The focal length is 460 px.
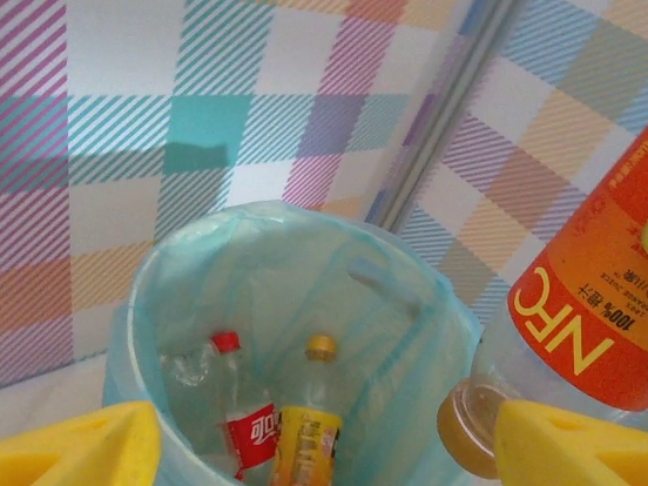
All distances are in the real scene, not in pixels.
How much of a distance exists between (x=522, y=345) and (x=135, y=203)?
0.41m

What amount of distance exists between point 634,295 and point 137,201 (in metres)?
0.44

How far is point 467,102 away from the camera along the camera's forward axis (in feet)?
2.24

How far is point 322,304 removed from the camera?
0.46 meters

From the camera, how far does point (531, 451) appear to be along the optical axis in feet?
0.25

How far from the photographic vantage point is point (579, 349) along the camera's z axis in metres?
0.14

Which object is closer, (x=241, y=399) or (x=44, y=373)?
(x=241, y=399)

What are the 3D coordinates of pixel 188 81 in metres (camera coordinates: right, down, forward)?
(-0.122, -0.145, 0.416)

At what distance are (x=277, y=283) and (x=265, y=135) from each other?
176mm

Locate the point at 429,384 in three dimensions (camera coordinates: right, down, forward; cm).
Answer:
(8.7, 11.7, 37.8)

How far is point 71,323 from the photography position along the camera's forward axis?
0.52 meters

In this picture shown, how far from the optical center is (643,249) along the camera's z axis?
0.418ft

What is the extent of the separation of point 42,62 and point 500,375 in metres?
0.36

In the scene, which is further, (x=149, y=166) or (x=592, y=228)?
(x=149, y=166)

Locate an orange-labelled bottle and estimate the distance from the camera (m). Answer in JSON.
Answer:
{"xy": [612, 308], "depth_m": 0.135}

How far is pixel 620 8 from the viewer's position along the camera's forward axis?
1.742 ft

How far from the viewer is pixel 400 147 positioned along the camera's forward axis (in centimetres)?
72.4

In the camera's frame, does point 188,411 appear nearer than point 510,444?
No
